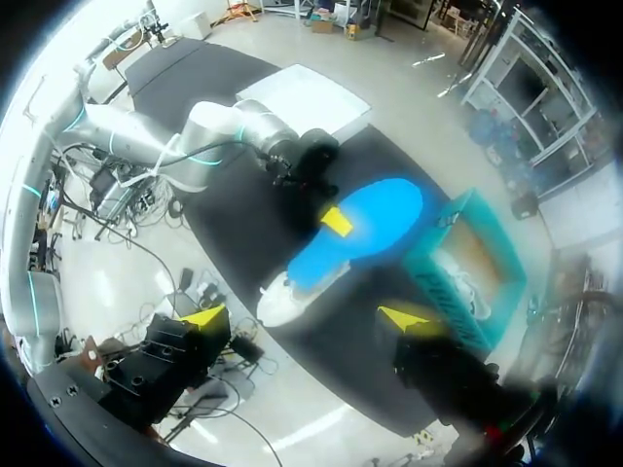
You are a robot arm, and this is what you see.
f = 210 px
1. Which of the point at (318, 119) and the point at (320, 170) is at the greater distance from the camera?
The point at (318, 119)
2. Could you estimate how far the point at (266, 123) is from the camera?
About 34.3 cm
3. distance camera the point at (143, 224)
About 139.5 cm
